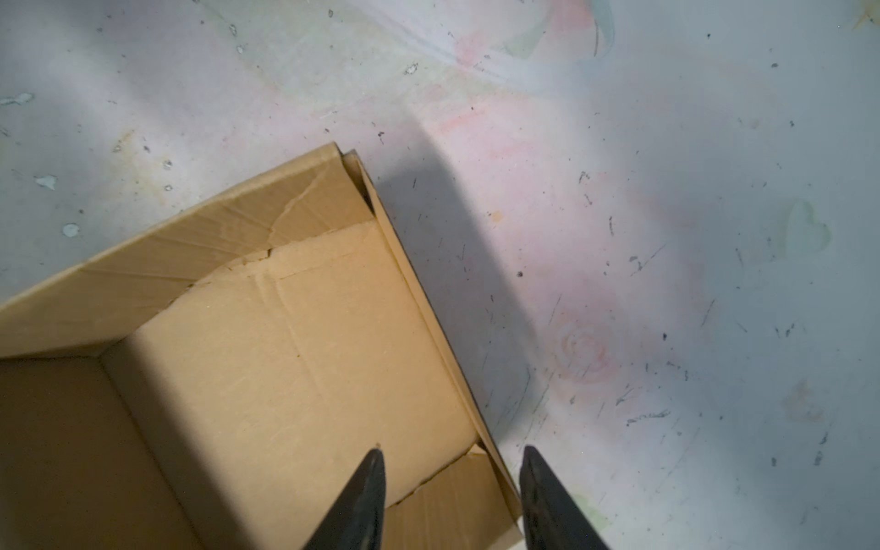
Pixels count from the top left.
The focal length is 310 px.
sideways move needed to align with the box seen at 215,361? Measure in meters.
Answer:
Left by 0.115m
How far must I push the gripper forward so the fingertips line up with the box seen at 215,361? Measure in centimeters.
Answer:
6.3cm
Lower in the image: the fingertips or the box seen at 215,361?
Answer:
The fingertips
